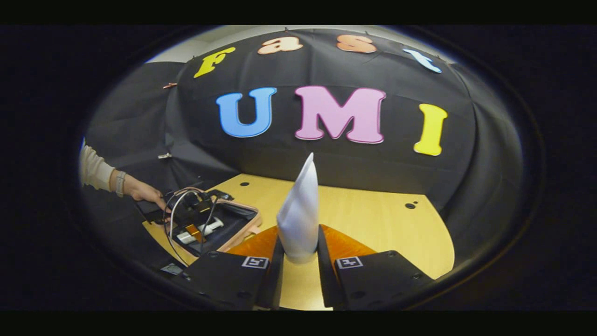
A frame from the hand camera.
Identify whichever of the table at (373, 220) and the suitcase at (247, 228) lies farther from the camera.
The table.

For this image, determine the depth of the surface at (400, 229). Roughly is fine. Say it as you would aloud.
Three hundred eighty-nine millimetres.

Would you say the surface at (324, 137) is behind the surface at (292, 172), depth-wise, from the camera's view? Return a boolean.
False

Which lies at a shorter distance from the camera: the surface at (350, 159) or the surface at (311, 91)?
The surface at (311, 91).

